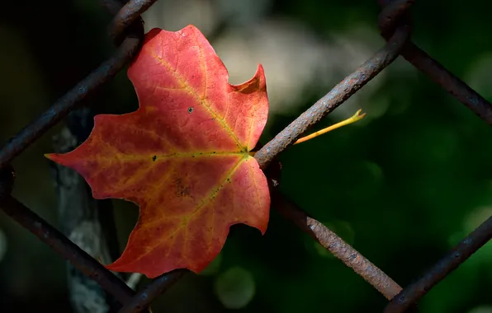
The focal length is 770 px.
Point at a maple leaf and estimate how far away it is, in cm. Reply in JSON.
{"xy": [180, 154], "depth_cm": 19.7}
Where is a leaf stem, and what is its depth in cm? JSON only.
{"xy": [333, 127], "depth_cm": 20.2}
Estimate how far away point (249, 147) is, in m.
0.197
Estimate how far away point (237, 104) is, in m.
0.198
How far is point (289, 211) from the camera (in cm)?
19.9
